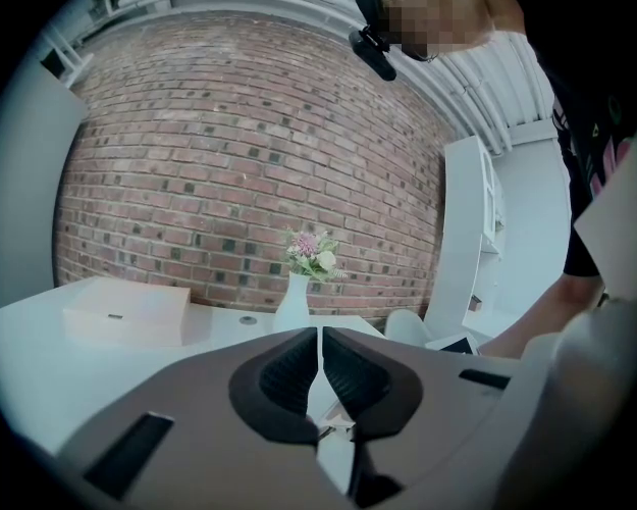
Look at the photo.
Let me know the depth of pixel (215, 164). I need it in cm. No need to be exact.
46 cm
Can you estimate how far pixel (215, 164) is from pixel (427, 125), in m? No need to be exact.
1.44 m
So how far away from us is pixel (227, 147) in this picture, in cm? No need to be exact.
46 cm
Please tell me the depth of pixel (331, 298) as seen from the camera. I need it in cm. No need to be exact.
68 cm
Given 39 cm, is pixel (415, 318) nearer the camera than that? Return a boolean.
false
